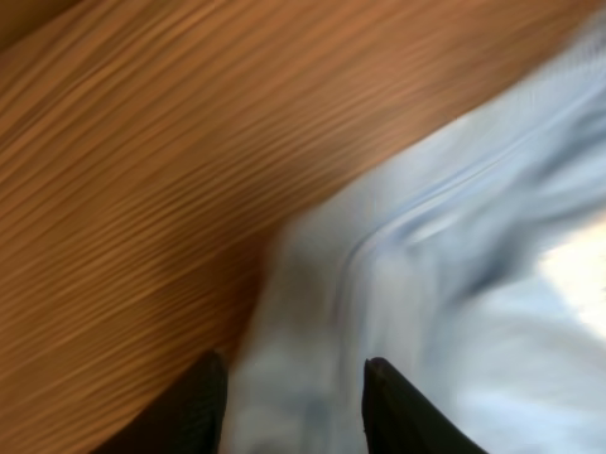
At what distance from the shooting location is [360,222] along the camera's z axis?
15.8 centimetres

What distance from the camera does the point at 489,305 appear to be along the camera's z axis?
0.154 meters

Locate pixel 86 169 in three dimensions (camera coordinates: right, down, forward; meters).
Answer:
(-0.091, -0.024, 0.170)

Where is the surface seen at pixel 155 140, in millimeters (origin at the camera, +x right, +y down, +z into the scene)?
(-60, -35, 167)

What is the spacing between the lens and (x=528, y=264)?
0.152 metres

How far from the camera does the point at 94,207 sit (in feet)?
0.555

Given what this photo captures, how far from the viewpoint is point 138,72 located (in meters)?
0.168

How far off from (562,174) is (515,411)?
0.090 m

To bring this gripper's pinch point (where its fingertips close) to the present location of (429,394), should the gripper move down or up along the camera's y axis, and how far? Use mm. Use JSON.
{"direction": "down", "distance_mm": 29}

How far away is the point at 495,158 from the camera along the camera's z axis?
15.2 cm

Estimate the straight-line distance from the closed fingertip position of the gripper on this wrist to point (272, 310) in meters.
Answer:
0.067

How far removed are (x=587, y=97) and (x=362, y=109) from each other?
0.269ft

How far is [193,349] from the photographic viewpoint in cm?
16.4

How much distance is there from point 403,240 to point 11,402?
0.178 metres

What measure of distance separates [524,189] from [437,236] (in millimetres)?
36

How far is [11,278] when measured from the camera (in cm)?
17.2

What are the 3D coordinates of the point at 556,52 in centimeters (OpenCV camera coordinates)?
(9.4, -6.5, 15.2)

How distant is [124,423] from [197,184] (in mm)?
103

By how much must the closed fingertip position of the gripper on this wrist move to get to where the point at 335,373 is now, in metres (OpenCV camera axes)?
(0.015, 0.023, 0.063)

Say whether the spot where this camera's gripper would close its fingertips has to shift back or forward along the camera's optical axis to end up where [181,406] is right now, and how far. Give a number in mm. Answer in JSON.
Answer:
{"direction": "back", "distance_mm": 29}

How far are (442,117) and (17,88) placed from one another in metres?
0.178

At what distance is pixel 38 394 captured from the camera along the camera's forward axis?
17.1cm
